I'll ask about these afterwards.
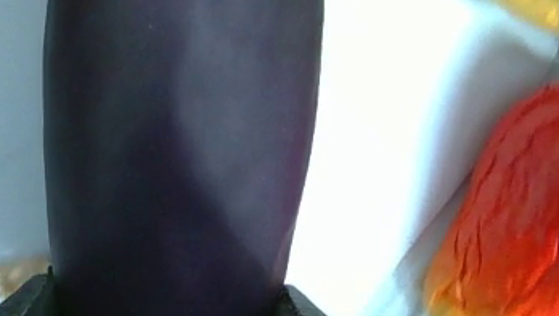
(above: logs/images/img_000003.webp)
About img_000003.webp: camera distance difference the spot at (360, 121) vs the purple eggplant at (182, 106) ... 2.8 inches
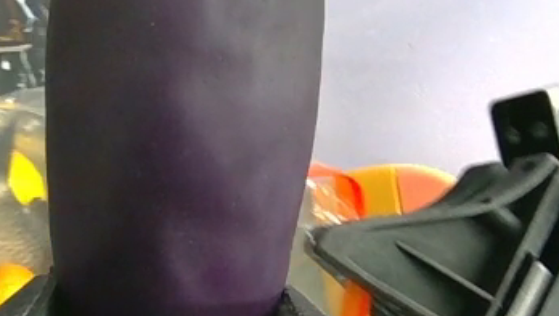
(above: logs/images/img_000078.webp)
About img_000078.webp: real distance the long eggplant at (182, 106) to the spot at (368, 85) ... 30.0 inches
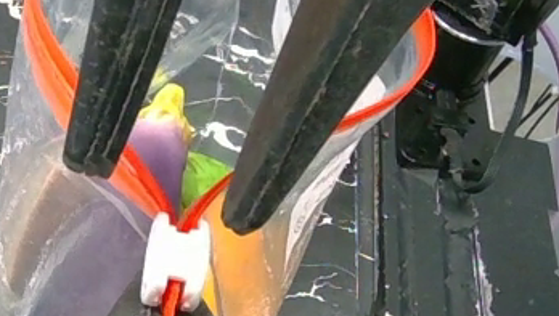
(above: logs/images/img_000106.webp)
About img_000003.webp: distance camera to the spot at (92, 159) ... 4.4 inches
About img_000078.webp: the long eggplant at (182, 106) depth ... 4.2 inches
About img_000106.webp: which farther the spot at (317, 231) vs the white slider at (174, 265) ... the spot at (317, 231)
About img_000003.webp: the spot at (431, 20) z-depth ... 7.0 inches
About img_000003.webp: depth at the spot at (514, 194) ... 6.8 inches
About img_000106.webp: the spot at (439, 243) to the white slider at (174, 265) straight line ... 15.3 inches
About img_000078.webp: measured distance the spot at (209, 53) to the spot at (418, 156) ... 29.3 inches
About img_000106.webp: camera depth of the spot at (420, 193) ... 19.7 inches
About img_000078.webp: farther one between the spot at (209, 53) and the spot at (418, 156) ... the spot at (418, 156)
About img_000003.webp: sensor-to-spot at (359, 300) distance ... 7.7 inches
